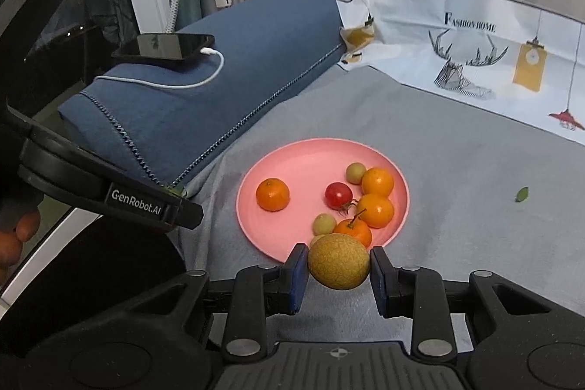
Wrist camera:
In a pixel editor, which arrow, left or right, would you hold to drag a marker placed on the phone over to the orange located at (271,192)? right
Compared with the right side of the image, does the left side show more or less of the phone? more
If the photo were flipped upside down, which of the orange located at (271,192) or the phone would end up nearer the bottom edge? the phone
